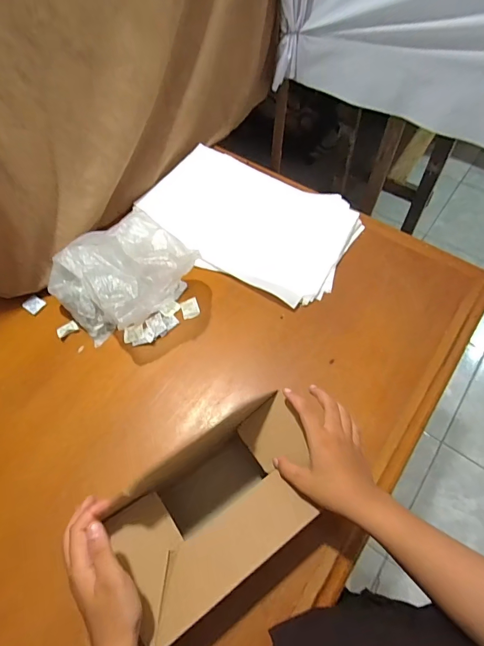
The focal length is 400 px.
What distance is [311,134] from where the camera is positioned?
1.630 meters

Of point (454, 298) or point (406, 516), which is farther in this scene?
point (454, 298)

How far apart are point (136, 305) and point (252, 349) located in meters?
0.195

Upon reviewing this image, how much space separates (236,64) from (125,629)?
0.924 m

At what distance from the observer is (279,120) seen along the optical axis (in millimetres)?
1110

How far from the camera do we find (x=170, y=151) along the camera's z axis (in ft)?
2.579

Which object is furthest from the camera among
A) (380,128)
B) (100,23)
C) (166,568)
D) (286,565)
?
(380,128)

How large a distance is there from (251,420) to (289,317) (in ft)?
0.712

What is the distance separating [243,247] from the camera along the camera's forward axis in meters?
0.734

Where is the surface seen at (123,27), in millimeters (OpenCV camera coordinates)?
(-176, -436, 585)

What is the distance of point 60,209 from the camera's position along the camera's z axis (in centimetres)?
65.0

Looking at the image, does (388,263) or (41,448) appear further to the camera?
(388,263)

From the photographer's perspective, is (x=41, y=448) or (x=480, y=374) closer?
(x=41, y=448)

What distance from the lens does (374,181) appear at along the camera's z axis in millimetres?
1488

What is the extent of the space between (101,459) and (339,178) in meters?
1.396

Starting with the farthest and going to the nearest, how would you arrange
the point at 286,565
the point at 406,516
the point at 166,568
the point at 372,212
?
the point at 372,212 > the point at 286,565 > the point at 166,568 > the point at 406,516

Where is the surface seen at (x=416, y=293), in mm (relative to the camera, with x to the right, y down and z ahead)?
(299, -51, 680)

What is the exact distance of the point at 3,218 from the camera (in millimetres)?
556

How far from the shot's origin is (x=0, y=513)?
523 mm

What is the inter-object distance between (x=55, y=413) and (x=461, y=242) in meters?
1.724

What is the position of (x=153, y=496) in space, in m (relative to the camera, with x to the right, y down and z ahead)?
(-0.104, 0.201, 0.461)

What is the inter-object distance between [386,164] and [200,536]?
4.544 ft

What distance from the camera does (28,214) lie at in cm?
59.5
